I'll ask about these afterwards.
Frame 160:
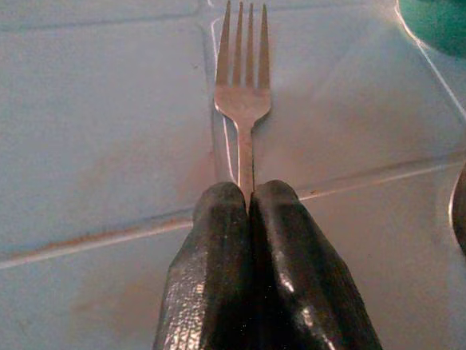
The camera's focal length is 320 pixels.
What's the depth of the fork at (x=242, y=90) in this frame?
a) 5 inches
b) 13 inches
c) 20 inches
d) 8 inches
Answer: a
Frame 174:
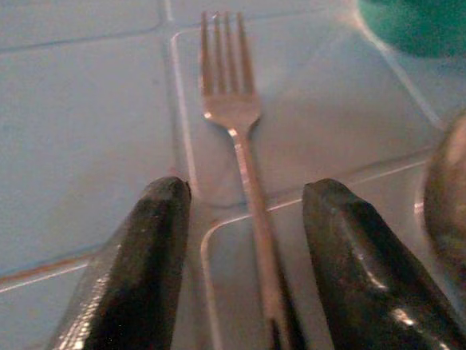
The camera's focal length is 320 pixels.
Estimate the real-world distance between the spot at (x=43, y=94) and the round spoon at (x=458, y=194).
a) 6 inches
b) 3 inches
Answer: a
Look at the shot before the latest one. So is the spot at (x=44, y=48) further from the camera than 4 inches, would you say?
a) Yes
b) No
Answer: a
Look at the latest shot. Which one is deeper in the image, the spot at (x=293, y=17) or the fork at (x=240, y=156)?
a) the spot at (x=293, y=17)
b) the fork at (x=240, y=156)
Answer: a
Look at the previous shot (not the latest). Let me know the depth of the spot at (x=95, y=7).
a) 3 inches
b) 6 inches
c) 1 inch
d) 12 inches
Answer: b
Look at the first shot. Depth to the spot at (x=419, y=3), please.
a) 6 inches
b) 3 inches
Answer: a
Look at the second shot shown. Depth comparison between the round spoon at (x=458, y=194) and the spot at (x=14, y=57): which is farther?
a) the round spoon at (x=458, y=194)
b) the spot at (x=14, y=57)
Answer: b
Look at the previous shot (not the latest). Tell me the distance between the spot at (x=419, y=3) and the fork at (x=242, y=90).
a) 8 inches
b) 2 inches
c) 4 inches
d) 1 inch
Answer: c
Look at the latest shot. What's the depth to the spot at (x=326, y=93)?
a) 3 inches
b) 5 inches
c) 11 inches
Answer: b
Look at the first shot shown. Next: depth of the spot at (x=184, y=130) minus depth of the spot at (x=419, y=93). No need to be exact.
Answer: -1 inch
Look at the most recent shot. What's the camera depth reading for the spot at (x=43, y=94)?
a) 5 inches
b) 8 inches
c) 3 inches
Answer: a
